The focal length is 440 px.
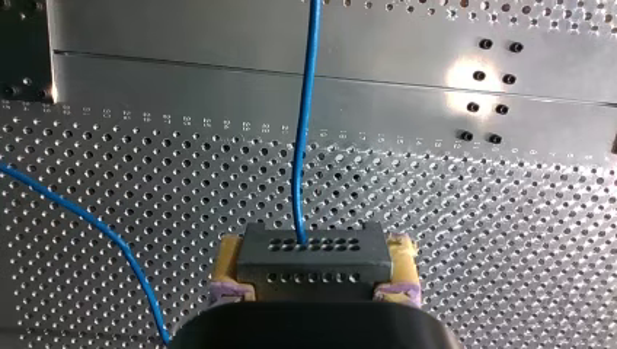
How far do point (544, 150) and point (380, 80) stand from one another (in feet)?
0.623

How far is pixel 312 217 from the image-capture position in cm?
48.1

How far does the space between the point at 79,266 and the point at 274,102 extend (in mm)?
288

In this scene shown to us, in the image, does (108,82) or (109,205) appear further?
(109,205)

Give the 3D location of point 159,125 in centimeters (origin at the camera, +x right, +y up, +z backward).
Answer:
(-15.4, 6.2, -44.8)

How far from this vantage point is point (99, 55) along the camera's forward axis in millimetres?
430

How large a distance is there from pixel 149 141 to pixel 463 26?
334 millimetres

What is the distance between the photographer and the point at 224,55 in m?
0.428

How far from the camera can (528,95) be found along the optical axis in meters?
0.444

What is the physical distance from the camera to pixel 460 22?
421 mm

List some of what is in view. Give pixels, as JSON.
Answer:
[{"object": "connector", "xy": [313, 252]}]

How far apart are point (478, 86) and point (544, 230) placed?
18.2 centimetres

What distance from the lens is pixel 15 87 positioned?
0.430 m

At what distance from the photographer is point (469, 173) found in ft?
1.536

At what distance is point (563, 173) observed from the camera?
47.0cm

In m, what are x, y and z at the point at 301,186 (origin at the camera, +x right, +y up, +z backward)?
(-0.009, 0.000, -0.472)

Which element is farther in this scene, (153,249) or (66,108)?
(153,249)
